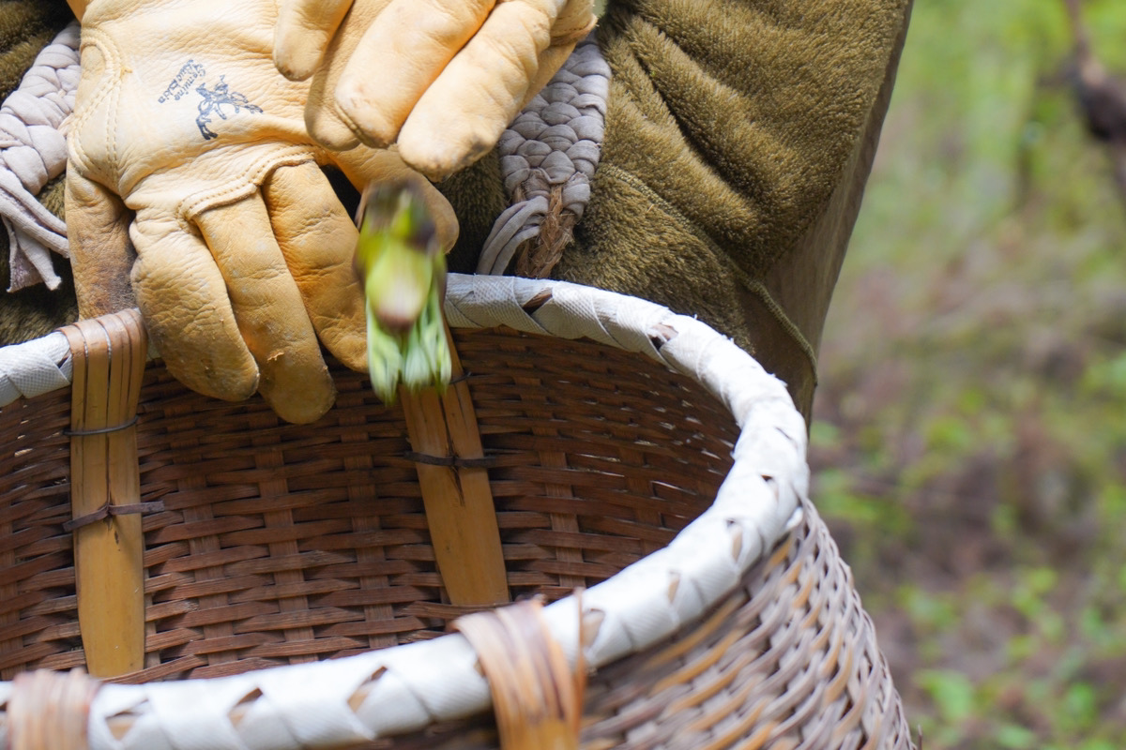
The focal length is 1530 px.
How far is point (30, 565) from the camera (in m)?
0.644
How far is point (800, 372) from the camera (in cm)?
72.1
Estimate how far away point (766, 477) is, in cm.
47.6
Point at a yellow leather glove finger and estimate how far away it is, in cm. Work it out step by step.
Location: (269, 309)
Edge pixels: (229, 206), (311, 419)
Size in pixels = √((311 - 229)² + (419 - 206)²) = 228 px
Physical size ≈ 8.5 cm
Distance = focal length × physical size / size in pixels = 1530 × 8.5 / 228 = 57.0 cm
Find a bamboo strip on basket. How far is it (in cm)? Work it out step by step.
Location: (109, 486)
Edge pixels: (106, 317), (113, 675)
Size in pixels = √((113 - 106)² + (675 - 317)²) = 358 px
Physical size ≈ 15.0 cm
Distance = focal length × physical size / size in pixels = 1530 × 15.0 / 358 = 64.1 cm
